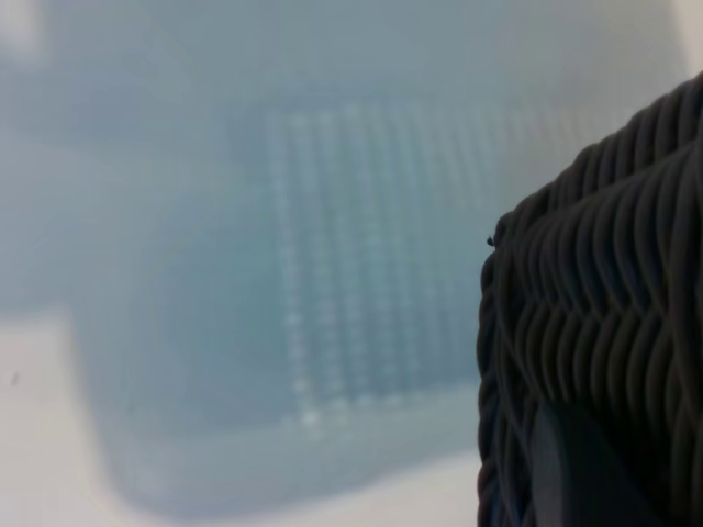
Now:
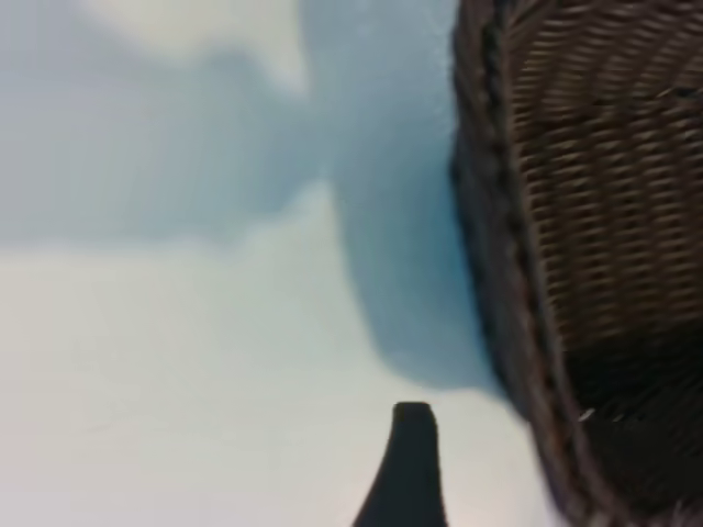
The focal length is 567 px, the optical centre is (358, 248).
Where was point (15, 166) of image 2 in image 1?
[141, 59]
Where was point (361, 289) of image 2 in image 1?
[411, 276]
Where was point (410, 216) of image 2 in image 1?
[462, 223]
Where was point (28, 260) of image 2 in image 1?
[124, 151]
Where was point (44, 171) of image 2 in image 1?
[166, 73]
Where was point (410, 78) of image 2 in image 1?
[485, 106]
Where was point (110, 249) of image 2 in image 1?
[203, 166]
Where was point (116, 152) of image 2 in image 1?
[235, 79]
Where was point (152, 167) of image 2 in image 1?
[261, 104]
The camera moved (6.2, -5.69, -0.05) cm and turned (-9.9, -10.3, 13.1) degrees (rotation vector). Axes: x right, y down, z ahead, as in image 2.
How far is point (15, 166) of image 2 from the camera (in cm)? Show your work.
Same point in image 1: (141, 59)
Lens distortion: small
Corrected for the turn = (141, 59) rotated by (9.9, 10.3, -13.1) degrees = (193, 3)
Shift in x = 193 − 15 = 178 px
Pixels from centre = 193 − 358 = -165 px
Depth = (focal length × move right − pixels from centre × move ahead) / shift = (567 × 6.2 − (-165) × (-0.05)) / 178 = (3515.4 − 8.25) / 178 = 3507.15 / 178 = 19.7 cm
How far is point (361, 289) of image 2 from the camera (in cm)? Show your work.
Same point in image 1: (411, 276)
Lens distortion: small
Corrected for the turn = (411, 276) rotated by (9.9, 10.3, -13.1) degrees = (511, 152)
Shift in x = 511 − 361 = 150 px
Pixels from centre = 511 − 358 = 153 px
Depth = (focal length × move right − pixels from centre × move ahead) / shift = (567 × 6.2 − 153 × (-0.05)) / 150 = (3515.4 − (-7.65)) / 150 = 3523.05 / 150 = 23.5 cm
